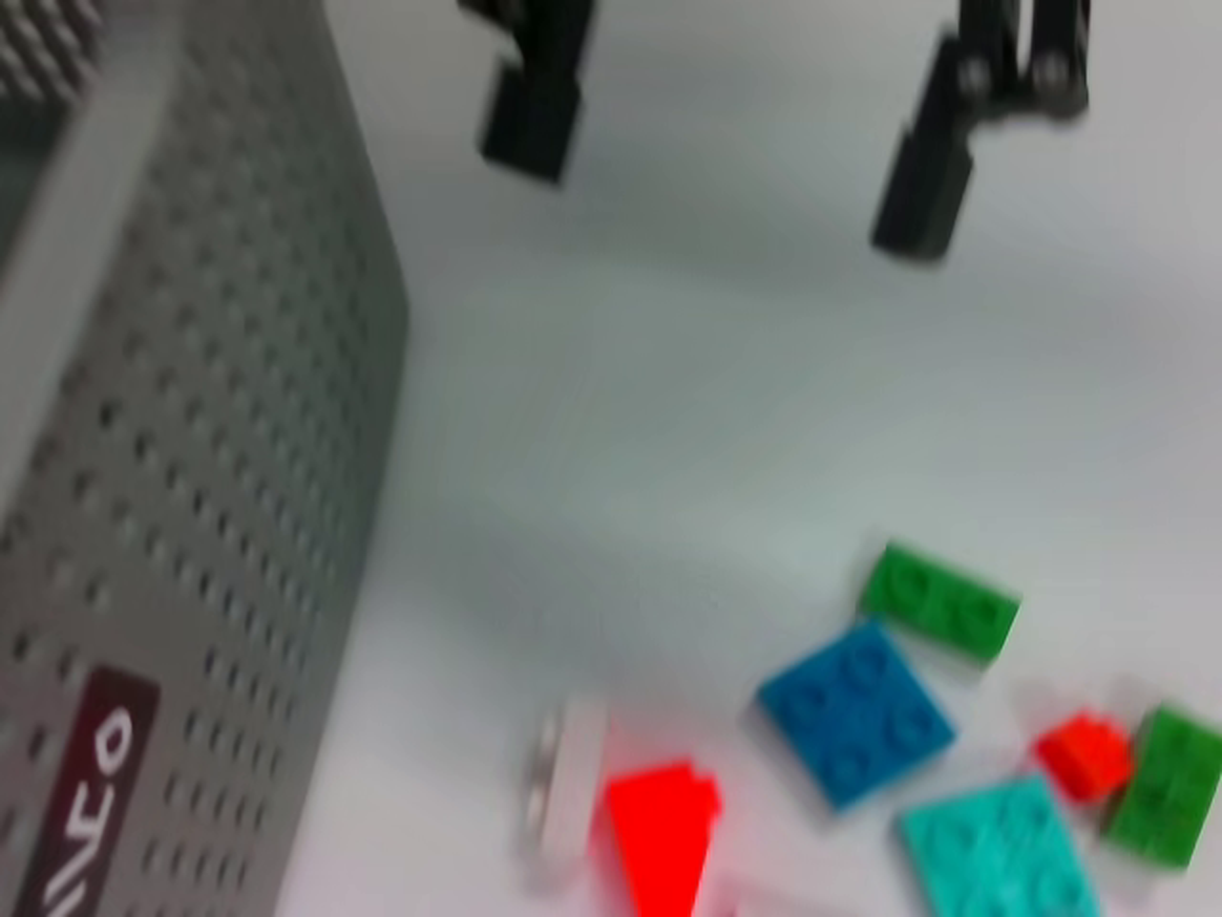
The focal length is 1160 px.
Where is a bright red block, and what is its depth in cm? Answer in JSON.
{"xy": [659, 833], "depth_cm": 23.5}
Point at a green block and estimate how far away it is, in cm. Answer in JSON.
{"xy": [936, 598], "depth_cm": 25.7}
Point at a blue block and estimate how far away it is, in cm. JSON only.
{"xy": [858, 713], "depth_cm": 24.7}
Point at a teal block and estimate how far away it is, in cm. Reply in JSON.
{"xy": [993, 853], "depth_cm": 23.5}
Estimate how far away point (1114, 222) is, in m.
0.304
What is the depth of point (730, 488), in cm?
27.9
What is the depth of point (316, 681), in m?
0.238
